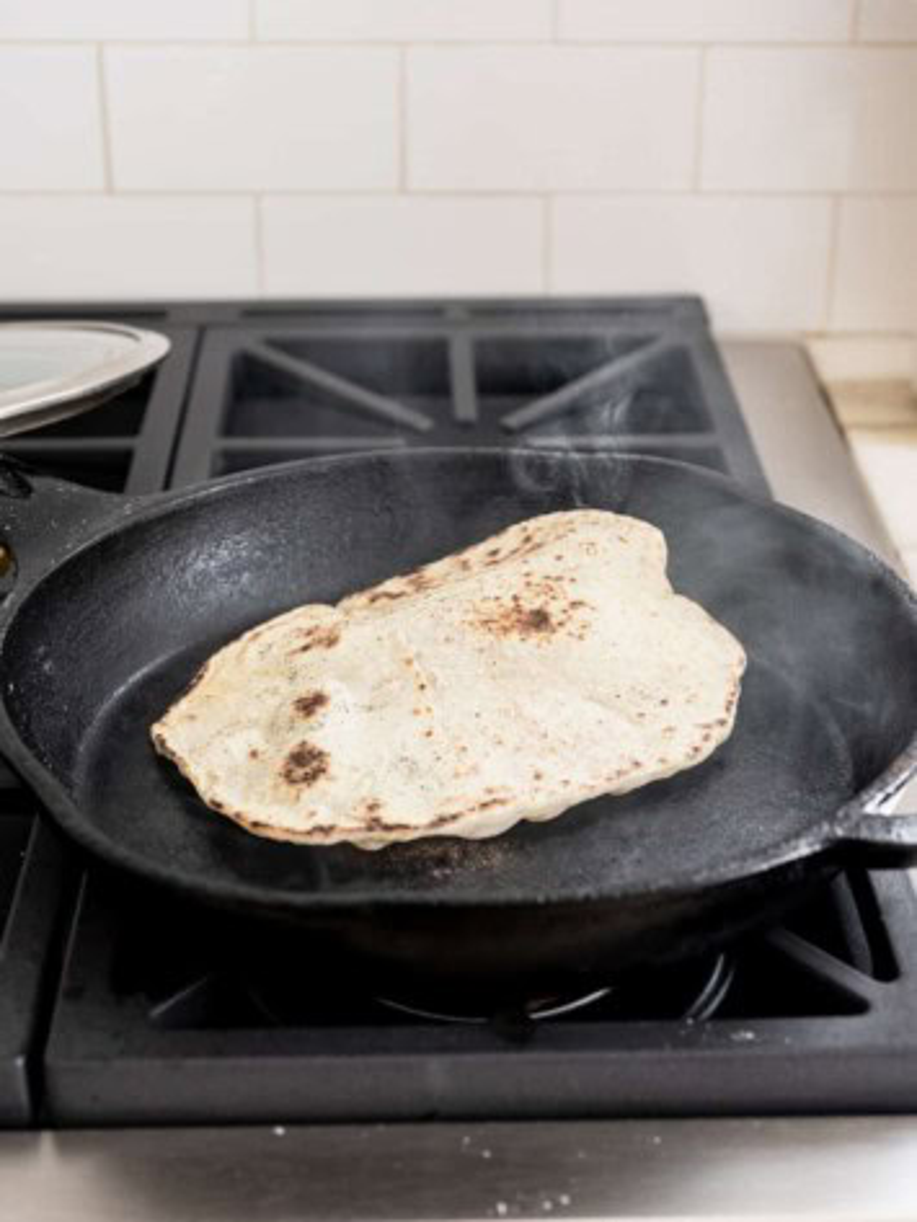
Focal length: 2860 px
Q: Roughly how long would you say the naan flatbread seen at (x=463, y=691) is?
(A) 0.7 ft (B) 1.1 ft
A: A
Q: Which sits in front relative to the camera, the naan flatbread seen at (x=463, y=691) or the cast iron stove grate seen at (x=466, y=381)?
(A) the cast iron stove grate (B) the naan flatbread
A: B
